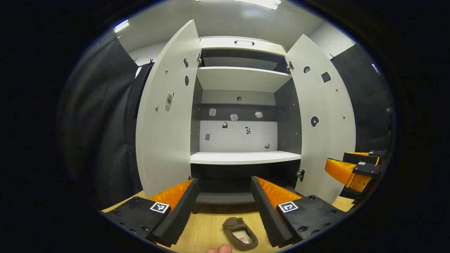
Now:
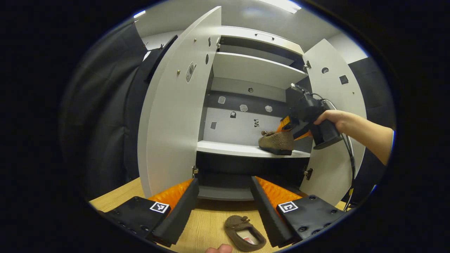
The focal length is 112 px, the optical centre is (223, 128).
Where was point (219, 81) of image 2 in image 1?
[208, 94]
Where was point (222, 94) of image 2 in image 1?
[212, 106]
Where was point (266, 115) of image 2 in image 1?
[257, 121]
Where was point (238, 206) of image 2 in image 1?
[237, 209]
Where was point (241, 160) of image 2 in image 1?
[237, 166]
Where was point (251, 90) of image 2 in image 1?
[240, 98]
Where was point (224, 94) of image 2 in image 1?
[214, 106]
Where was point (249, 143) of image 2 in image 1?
[243, 150]
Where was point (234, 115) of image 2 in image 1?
[225, 125]
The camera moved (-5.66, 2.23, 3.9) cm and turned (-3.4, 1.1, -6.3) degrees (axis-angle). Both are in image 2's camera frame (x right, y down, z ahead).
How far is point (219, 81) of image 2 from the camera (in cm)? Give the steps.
Match in image 1: (208, 94)
Lens distortion: too large to triangulate
Estimated depth: about 63.1 cm
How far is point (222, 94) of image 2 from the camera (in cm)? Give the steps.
Match in image 1: (212, 106)
Lens distortion: too large to triangulate
Estimated depth: about 63.4 cm
